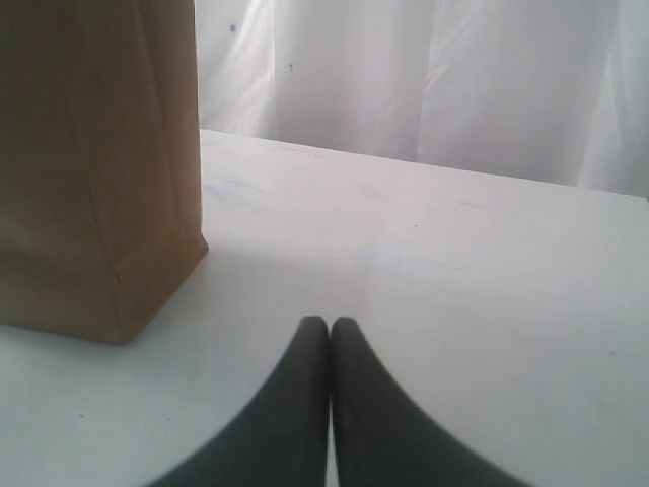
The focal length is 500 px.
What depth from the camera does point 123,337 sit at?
0.374m

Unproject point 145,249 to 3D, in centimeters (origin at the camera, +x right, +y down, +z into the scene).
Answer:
(-13.5, 2.1, 38.1)

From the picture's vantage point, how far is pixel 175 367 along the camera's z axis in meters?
0.356

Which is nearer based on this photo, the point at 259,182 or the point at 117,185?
the point at 117,185

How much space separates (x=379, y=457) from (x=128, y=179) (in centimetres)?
31.2

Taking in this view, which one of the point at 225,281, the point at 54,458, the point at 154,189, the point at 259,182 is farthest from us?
the point at 259,182

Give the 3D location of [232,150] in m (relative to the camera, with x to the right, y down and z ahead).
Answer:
(-0.133, -0.103, 0.735)

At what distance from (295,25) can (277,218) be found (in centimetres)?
35.4

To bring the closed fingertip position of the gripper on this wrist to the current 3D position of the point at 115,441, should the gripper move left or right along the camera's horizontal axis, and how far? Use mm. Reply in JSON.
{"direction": "left", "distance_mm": 123}

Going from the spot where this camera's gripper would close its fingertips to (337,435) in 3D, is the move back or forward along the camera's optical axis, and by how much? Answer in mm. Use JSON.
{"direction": "back", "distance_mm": 33}

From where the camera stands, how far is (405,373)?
364 mm

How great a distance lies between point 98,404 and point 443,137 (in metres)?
0.606

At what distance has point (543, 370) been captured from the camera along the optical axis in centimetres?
37.7

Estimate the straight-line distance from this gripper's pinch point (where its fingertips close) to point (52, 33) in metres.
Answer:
0.243

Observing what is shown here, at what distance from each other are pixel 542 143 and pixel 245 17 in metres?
0.486

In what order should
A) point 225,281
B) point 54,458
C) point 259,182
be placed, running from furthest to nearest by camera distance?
point 259,182, point 225,281, point 54,458

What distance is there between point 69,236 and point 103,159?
0.199 ft

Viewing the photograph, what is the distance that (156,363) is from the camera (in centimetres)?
35.7

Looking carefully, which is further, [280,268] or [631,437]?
[280,268]

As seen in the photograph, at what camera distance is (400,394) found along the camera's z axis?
3.34 inches

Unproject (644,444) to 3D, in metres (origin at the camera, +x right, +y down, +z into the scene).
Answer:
(0.207, 0.144, 0.323)

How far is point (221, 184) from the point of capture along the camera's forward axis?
63.1cm

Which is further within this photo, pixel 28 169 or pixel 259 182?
pixel 259 182

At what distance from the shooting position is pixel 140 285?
1.277 feet

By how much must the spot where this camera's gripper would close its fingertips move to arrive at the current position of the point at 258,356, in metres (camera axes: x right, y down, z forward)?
(-0.048, 0.068, 0.250)

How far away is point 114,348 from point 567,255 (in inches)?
17.43

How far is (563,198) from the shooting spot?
25.94 inches
